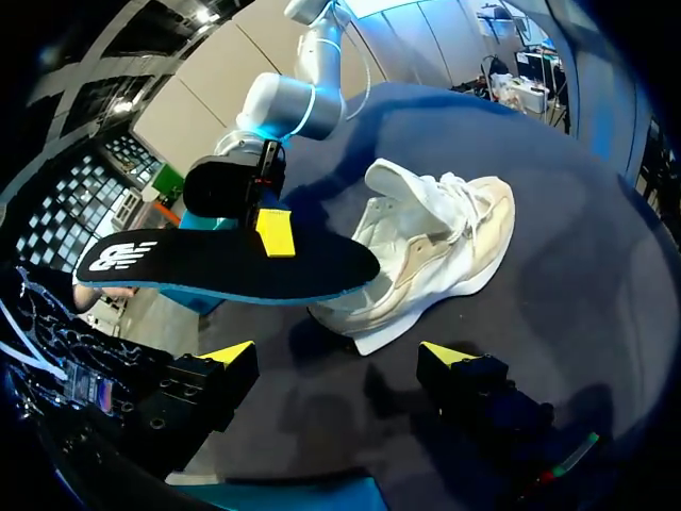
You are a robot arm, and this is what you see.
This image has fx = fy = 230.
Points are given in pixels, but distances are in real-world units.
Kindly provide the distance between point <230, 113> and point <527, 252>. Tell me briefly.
Approximately 2.485 m.

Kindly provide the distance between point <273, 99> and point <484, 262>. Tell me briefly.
Approximately 0.347 m.

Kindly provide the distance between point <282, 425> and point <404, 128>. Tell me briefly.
Approximately 0.657 m.

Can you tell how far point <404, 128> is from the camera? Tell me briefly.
Approximately 0.475 m.

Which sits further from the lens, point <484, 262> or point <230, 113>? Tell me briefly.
Point <230, 113>, by depth.

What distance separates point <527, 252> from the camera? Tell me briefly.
Somewhere near 0.210 m.

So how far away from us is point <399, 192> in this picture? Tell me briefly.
Around 0.178 m.

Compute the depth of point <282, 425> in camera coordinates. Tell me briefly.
It's roughly 0.253 m from the lens.

